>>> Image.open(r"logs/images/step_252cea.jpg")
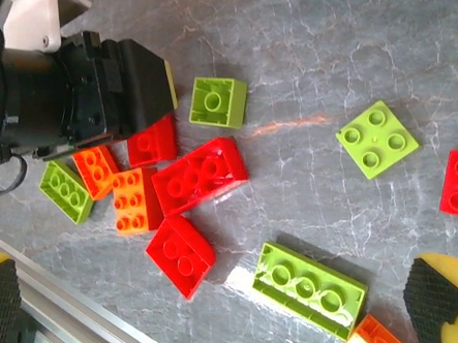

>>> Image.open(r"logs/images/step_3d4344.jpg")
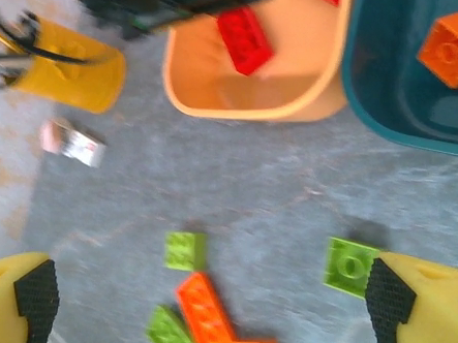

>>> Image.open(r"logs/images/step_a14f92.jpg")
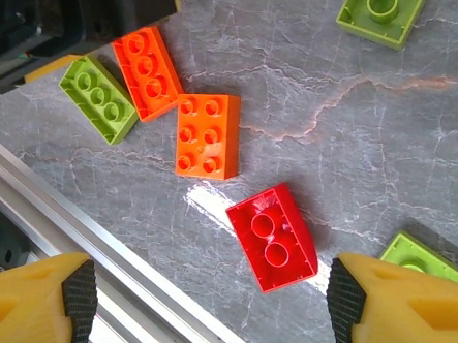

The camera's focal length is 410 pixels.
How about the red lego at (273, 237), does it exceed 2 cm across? Yes
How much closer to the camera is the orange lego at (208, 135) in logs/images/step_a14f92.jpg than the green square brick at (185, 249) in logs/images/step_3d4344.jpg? 12.7 cm
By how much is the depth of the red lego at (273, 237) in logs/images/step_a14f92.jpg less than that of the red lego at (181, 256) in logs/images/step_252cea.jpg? 6.4 cm
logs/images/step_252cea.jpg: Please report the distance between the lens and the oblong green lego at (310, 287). 24.0 cm
